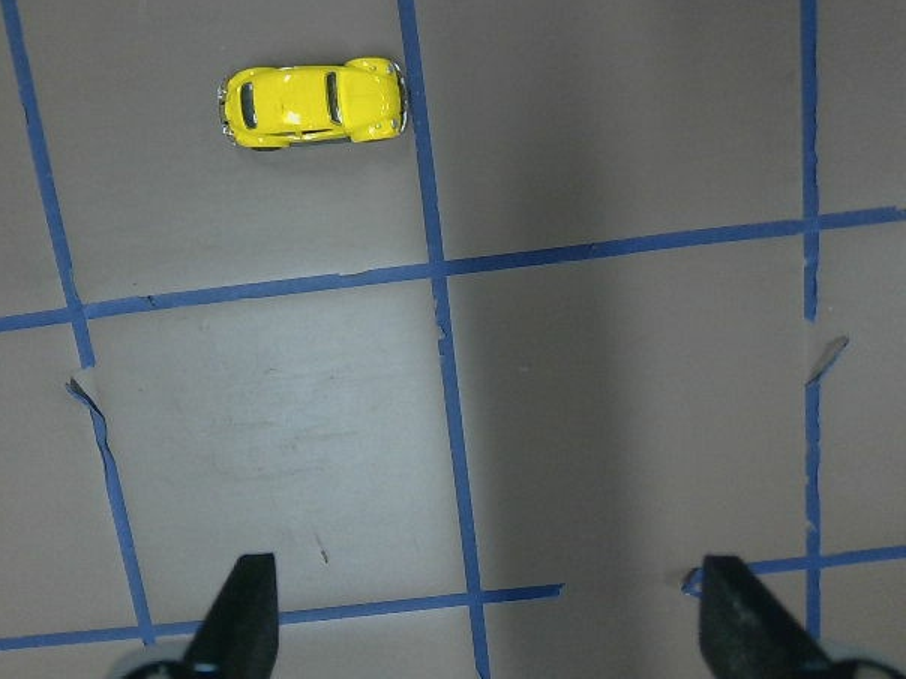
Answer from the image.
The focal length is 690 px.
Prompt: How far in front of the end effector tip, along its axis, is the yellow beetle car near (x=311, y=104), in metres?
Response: 0.265 metres

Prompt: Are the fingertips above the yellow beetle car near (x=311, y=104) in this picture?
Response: No

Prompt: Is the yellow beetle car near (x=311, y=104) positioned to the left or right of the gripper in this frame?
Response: Left

